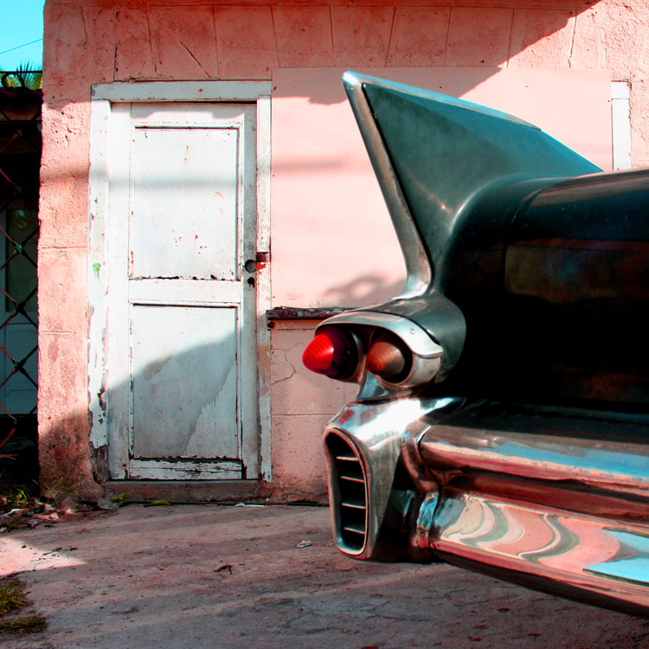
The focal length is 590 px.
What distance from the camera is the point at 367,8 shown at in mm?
3498

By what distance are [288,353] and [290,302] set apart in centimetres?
30

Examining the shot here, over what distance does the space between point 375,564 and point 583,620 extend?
2.78ft

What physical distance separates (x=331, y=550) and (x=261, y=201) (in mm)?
1988

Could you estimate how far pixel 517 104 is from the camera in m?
3.54

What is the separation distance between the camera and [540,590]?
3.59ft

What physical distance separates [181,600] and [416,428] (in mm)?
1393

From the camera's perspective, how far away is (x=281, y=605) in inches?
82.5

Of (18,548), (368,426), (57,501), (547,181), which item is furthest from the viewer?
(57,501)

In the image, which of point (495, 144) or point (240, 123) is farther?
point (240, 123)

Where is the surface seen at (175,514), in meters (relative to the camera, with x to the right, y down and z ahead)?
(-0.83, 1.05, 3.25)

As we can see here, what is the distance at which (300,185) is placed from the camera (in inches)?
138

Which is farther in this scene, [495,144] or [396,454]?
[495,144]

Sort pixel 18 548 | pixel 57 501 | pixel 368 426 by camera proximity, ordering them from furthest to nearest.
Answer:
pixel 57 501 → pixel 18 548 → pixel 368 426

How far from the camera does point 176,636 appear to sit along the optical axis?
1.88m

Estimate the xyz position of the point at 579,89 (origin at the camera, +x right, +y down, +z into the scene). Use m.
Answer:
(1.53, -1.41, 3.53)

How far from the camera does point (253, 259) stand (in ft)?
11.6

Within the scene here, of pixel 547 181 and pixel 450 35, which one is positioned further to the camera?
pixel 450 35

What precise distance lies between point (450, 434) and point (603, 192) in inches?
24.4

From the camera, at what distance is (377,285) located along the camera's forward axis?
11.4 feet

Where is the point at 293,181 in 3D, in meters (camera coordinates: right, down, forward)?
(-0.18, -0.85, 3.50)

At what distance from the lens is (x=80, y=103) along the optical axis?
3.54 m

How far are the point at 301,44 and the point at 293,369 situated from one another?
1939mm
